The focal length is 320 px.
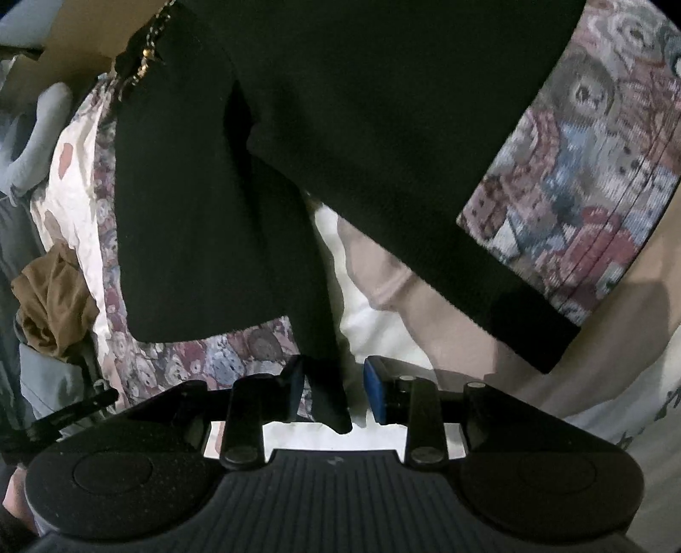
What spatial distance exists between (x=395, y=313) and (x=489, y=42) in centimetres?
14.6

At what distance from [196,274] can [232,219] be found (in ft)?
0.185

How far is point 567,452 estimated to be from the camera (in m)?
0.049

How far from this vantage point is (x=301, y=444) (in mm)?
195

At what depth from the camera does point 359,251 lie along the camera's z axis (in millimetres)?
157

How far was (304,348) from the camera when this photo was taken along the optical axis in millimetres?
167

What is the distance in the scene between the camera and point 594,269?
9.9cm

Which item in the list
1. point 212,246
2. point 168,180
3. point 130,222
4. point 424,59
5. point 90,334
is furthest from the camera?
point 90,334

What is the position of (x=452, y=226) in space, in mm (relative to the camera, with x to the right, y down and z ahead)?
(49, -28, 128)

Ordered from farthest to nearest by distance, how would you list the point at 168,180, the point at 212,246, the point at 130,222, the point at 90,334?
the point at 90,334
the point at 130,222
the point at 168,180
the point at 212,246

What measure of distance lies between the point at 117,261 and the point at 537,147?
1.358ft

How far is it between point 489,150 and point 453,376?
104mm

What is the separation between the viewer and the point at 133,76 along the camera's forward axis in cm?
29.6

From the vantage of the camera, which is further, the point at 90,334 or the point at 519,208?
the point at 90,334

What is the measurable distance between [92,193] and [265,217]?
1.443ft

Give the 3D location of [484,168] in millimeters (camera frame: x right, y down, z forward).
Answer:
(62, -52, 118)

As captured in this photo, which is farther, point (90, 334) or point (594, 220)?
point (90, 334)

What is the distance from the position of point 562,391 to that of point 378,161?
5.46 inches

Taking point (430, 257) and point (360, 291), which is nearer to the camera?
point (430, 257)

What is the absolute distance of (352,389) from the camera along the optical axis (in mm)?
167

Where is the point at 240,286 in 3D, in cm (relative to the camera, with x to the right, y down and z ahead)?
(-6.1, -0.3, 19.3)

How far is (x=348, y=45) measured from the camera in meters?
0.141

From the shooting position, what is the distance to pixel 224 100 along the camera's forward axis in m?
0.188
